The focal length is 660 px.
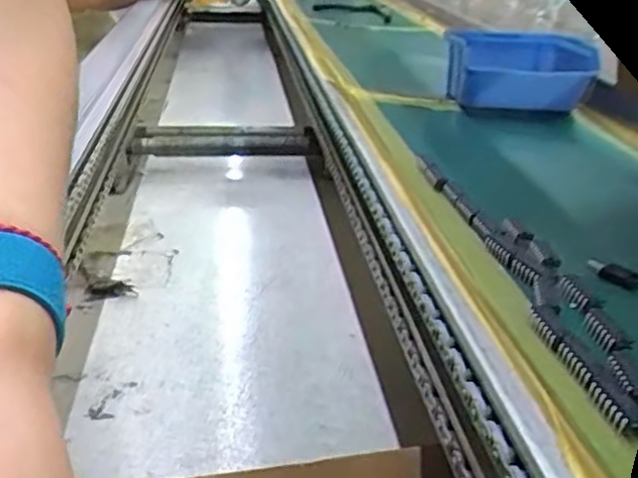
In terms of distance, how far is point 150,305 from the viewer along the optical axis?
1.493ft

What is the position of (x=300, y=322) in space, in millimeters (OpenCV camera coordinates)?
(-12, 55, 438)

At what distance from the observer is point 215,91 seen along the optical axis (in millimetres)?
1196

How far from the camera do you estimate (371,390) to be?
38.0 centimetres

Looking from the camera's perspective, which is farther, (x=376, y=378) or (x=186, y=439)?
(x=376, y=378)

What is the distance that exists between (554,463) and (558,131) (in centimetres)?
35.3

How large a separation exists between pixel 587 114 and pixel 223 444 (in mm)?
373

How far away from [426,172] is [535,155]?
13.3 cm

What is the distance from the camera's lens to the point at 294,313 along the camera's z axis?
446mm

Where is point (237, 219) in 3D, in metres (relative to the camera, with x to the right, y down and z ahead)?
(-0.074, -0.018, 0.603)

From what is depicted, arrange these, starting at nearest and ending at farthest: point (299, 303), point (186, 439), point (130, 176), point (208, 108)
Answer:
1. point (186, 439)
2. point (299, 303)
3. point (130, 176)
4. point (208, 108)

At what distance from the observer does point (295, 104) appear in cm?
107.2

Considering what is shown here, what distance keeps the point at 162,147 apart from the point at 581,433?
0.551m

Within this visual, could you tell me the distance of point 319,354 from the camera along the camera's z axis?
1.332 ft

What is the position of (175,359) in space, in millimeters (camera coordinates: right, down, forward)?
(-86, 72, 397)

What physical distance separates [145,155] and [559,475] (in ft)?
1.840

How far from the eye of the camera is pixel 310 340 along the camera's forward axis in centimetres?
42.0

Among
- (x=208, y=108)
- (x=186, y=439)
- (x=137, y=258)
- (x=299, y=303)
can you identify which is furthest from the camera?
(x=208, y=108)

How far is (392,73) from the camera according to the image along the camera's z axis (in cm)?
71.9

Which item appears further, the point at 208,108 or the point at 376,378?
the point at 208,108

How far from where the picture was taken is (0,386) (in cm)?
12.2

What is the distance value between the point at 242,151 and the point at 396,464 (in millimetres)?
454

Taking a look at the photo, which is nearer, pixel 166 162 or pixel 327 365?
pixel 327 365
